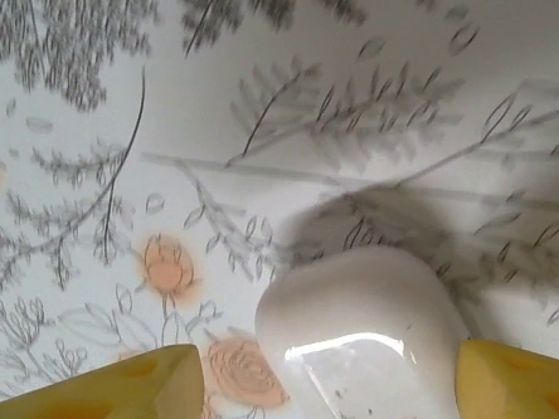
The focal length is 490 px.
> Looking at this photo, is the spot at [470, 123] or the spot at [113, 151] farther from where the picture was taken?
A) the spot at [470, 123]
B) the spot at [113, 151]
B)
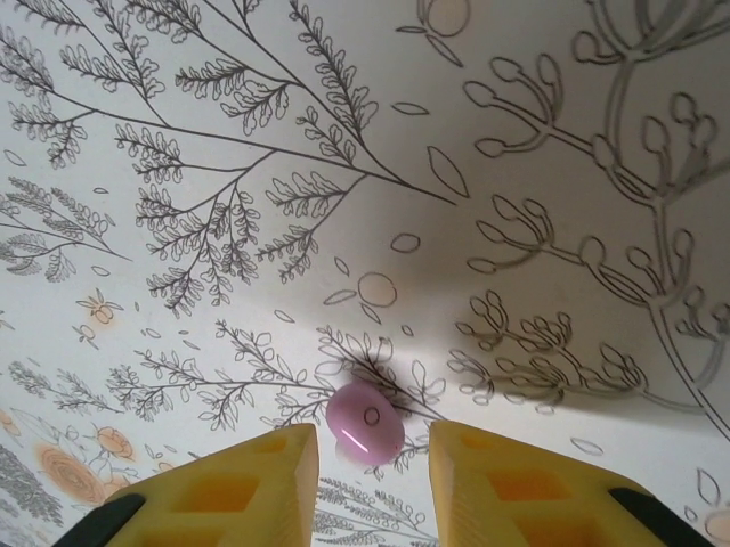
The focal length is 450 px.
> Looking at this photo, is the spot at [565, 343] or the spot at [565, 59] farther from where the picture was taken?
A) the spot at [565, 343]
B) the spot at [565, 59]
A)
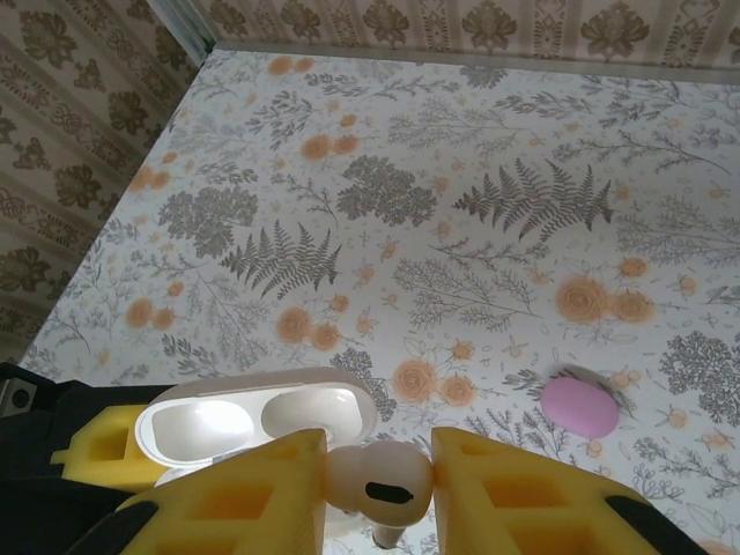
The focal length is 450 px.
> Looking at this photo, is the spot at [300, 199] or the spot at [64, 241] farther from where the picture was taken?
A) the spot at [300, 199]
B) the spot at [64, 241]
B)
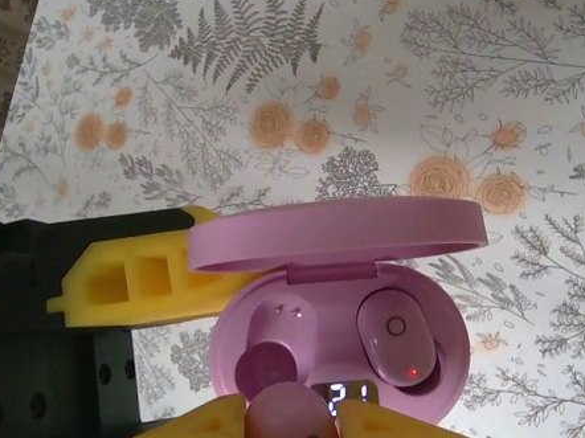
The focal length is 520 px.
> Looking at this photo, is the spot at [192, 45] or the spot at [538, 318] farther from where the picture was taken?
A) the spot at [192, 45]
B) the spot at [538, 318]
A)
